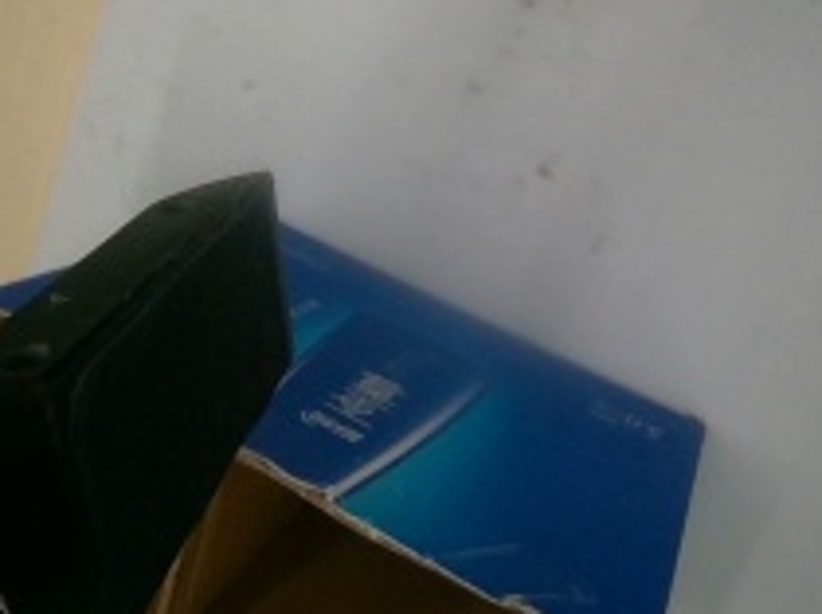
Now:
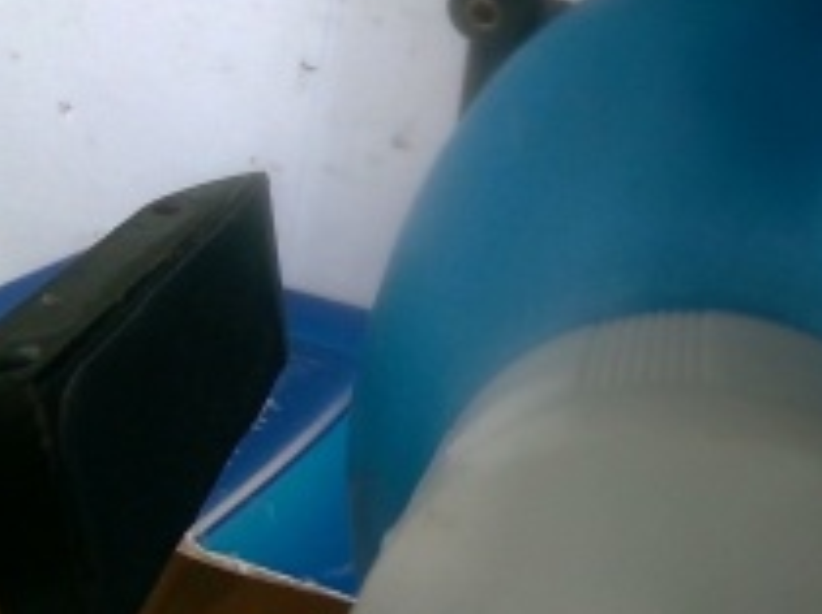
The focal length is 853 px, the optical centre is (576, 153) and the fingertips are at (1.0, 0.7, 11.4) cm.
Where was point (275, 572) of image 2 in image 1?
[400, 544]
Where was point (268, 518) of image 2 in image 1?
[395, 492]
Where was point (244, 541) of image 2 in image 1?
[375, 509]
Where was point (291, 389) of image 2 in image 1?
[423, 379]
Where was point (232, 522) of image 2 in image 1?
[366, 489]
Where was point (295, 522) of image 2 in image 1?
[419, 500]
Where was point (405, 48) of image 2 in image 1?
[565, 85]
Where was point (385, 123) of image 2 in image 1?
[534, 151]
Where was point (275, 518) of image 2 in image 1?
[402, 493]
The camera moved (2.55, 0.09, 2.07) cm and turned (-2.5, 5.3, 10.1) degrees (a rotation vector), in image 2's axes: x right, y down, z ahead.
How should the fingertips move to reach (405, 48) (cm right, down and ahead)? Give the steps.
Same point in image 1: (565, 85)
Lens distortion: small
Without the rotation = (565, 85) rotated by (2.5, -5.3, -10.1) degrees = (471, 57)
Disparity in x = 471 - 405 = 66 px
Pixels from centre = 471 - 576 = -105 px
Depth = (focal length * move right - pixels from centre * move ahead) / disparity = (853 * 2.55 - (-105) * 2.07) / 66 = (2175.15 - (-217.35)) / 66 = 2392.5 / 66 = 36.2 cm
Right of the camera = (x - centre x) * depth / focal length = (405 - 576) * 36.2 / 853 = -7.3 cm
Down from the camera = (y - centre y) * depth / focal length = (48 - 153) * 36.2 / 853 = -4.5 cm
Offset = (right, down, depth) - fingertips = (-7.3, -4.5, 36.2) - (1.0, 0.7, 11.4) = (-8.3, -5.2, 24.8) cm
If I closed now, would that point be between the fingertips? no
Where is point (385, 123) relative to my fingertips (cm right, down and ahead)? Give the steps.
Same point in image 1: (534, 151)
Lens distortion: small
Without the rotation = (534, 151) rotated by (2.5, -5.3, -10.1) degrees = (452, 128)
Disparity in x = 452 - 385 = 67 px
Pixels from centre = 452 - 576 = -124 px
Depth = (focal length * move right - pixels from centre * move ahead) / disparity = (853 * 2.55 - (-124) * 2.07) / 67 = (2175.15 - (-256.68)) / 67 = 2431.83 / 67 = 36.3 cm
Right of the camera = (x - centre x) * depth / focal length = (385 - 576) * 36.3 / 853 = -8.1 cm
Down from the camera = (y - centre y) * depth / focal length = (123 - 153) * 36.3 / 853 = -1.3 cm
Offset = (right, down, depth) - fingertips = (-8.1, -1.3, 36.3) - (1.0, 0.7, 11.4) = (-9.1, -2.0, 24.9) cm
If I closed now, would that point be between the fingertips? no
